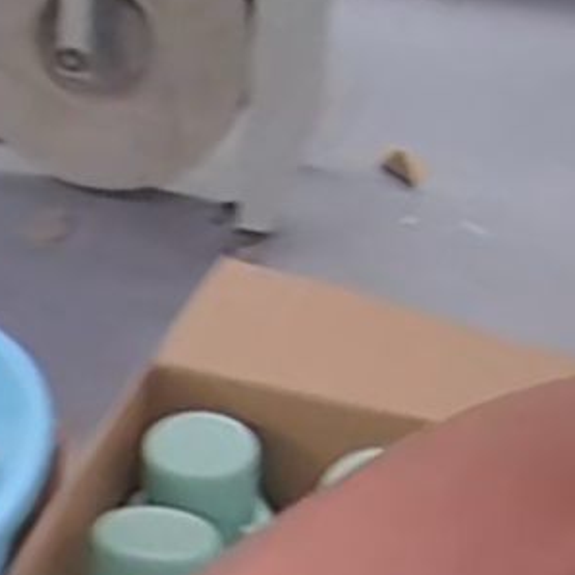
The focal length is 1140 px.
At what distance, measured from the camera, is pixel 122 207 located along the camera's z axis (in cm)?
181.0

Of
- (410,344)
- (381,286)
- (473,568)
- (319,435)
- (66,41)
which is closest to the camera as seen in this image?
(473,568)

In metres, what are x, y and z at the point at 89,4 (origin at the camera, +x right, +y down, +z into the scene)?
(-0.281, -0.400, 1.583)

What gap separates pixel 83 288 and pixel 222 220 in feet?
0.783

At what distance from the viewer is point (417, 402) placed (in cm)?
111.4

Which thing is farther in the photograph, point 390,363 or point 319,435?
point 390,363

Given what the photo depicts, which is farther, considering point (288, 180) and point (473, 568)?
point (288, 180)

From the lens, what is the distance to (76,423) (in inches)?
65.41

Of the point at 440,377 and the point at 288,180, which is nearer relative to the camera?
the point at 440,377

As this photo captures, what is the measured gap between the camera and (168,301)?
167.4cm

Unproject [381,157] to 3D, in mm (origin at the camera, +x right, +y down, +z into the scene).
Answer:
(170, -237, 2070)

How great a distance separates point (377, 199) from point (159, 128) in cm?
41.6

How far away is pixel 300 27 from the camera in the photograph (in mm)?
1774

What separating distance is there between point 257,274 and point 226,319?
5.4cm

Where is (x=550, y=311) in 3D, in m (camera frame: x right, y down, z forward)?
(0.427, 0.037, 1.889)

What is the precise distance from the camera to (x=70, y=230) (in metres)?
1.795

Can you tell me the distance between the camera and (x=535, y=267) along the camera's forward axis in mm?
1906

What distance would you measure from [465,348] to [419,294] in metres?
0.886

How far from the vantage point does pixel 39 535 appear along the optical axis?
33.36 inches

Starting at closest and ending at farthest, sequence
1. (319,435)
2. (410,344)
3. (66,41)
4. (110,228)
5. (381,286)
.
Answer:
(319,435)
(410,344)
(66,41)
(110,228)
(381,286)

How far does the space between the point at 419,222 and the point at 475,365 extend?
87.7 cm

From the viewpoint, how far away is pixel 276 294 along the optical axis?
1103 mm

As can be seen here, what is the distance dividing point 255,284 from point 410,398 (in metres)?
0.183
